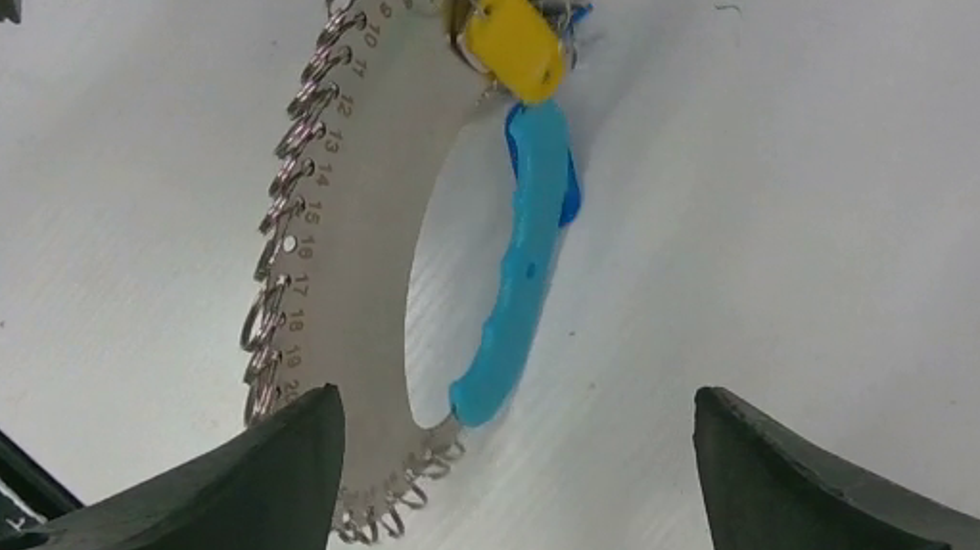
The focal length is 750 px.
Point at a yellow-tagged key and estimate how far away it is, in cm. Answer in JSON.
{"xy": [509, 35], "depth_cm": 21.1}
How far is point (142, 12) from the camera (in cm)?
30.2
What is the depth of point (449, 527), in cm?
27.9
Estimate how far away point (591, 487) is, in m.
0.275
